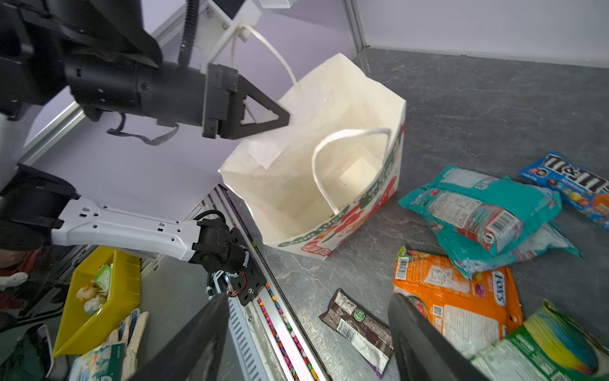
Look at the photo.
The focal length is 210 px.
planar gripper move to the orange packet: Right: 8.7 inches, down: 7.1 inches.
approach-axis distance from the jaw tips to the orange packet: 4.6 inches.
